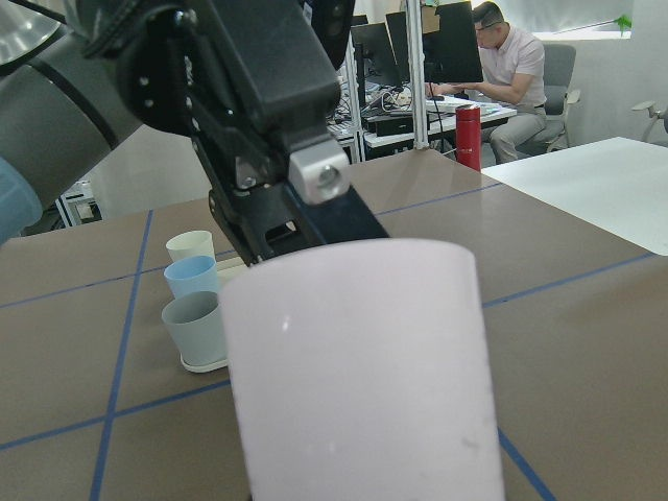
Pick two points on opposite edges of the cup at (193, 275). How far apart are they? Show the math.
True size ≈ 7.2 cm
Edges: (166, 280), (216, 272)
Apparent size = √((216 − 166)² + (280 − 272)²) = 51 px
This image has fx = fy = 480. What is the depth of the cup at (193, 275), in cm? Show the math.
Depth = focal length × true size ÷ apparent size = 480 × 7.2 ÷ 51 = 67.8 cm
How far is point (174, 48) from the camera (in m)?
0.204
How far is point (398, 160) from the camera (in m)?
1.356
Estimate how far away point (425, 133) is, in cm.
139.0
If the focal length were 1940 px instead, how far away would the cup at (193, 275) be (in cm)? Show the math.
Depth = focal length × true size ÷ apparent size = 1940 × 7.2 ÷ 51 = 273.9 cm
